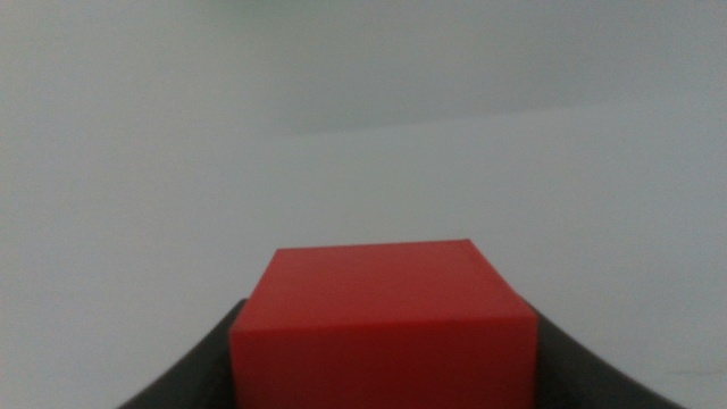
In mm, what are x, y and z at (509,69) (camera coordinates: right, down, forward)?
(65, -60, 231)

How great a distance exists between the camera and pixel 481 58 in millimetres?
230

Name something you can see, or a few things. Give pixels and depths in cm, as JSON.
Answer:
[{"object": "red cube", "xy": [383, 324], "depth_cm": 9.5}]

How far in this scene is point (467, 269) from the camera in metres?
0.14

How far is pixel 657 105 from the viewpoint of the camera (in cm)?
24.0

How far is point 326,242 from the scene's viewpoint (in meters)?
0.23

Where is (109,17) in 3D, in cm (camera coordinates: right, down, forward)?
(-10.7, -7.9, 21.9)

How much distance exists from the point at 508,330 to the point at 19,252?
0.703 ft

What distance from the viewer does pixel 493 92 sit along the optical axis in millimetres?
231

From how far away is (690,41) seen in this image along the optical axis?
0.787 ft

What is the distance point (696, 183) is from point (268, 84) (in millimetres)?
203

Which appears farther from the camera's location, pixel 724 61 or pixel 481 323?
pixel 724 61

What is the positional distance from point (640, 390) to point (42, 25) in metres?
0.25

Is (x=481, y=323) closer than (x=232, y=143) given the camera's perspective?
Yes

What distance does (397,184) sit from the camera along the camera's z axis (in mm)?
231

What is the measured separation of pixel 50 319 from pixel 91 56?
115 mm

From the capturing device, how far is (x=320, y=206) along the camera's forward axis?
9.04 inches
